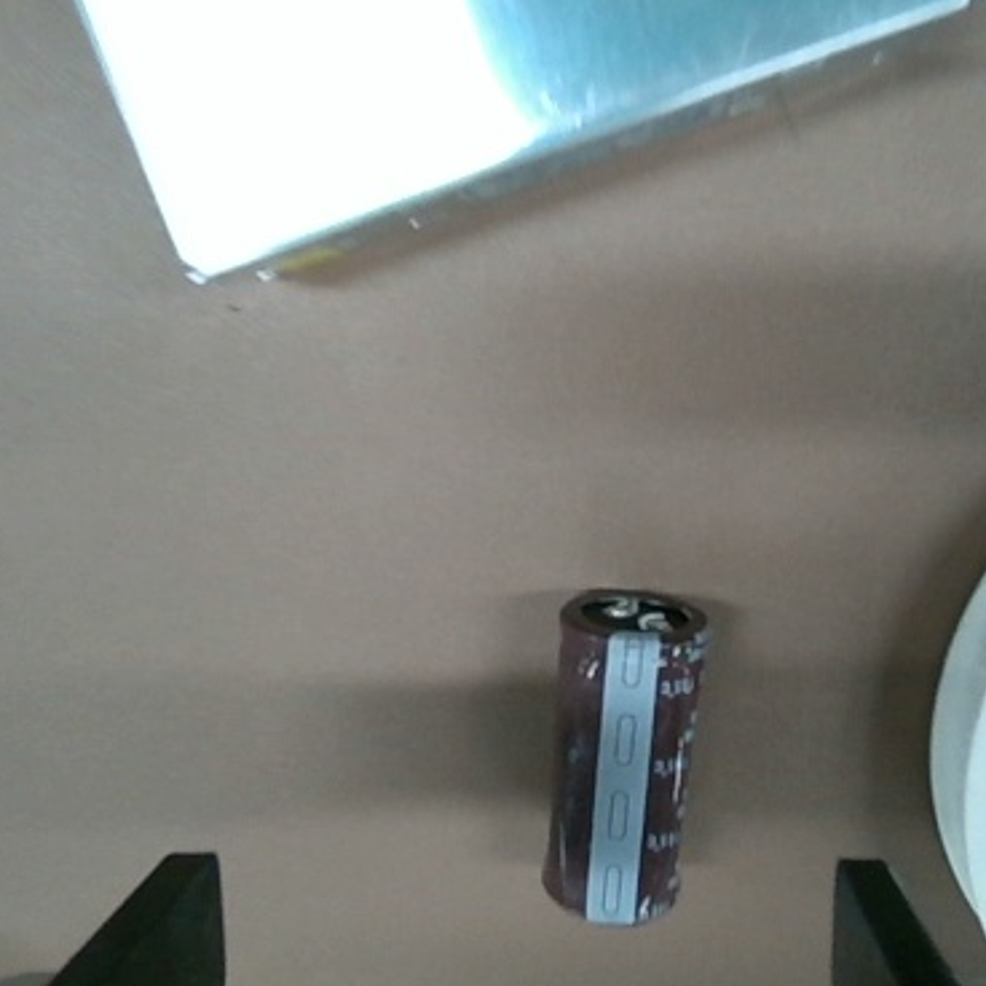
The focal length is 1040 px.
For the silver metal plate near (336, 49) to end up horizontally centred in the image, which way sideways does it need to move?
right

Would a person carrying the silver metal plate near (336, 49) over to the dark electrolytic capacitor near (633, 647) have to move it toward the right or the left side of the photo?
right

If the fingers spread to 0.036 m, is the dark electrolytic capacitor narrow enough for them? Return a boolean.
true

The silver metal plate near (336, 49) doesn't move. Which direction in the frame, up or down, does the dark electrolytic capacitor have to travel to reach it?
up

